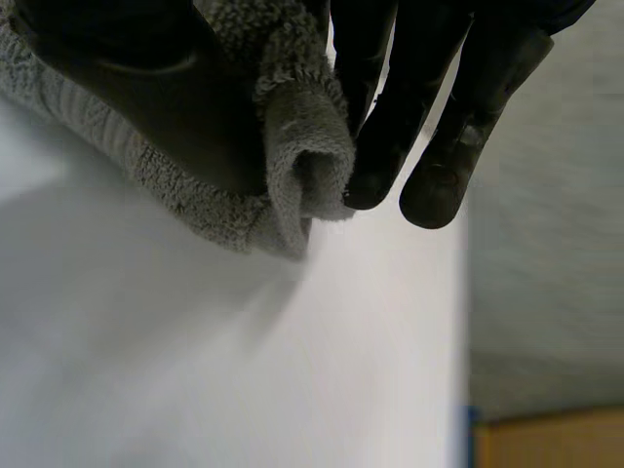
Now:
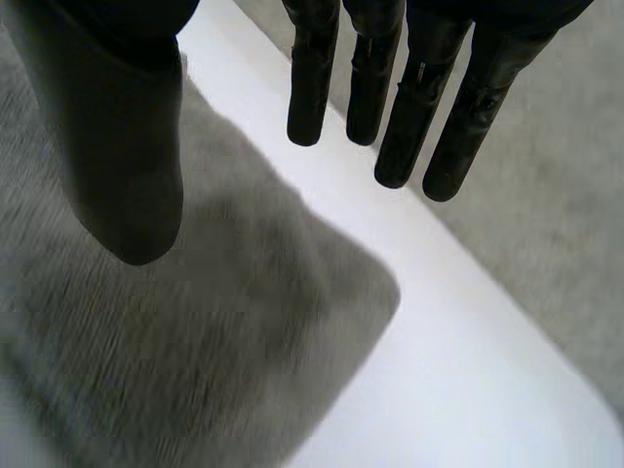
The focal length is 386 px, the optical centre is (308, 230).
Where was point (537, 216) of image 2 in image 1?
out of view
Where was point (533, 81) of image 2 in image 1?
out of view
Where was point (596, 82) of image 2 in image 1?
out of view
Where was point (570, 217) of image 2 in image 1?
out of view
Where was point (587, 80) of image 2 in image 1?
out of view
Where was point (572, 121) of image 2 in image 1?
out of view
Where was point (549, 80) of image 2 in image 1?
out of view
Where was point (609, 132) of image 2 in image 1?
out of view
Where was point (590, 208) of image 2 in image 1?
out of view
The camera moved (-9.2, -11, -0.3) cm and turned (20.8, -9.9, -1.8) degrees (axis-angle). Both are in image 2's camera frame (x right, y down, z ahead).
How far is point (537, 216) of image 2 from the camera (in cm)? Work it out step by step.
Same point in image 1: out of view, so can't triangulate
Estimated depth ≈ 54.2 cm
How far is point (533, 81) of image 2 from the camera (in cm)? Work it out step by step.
Same point in image 1: out of view, so can't triangulate
Estimated depth ≈ 51.0 cm
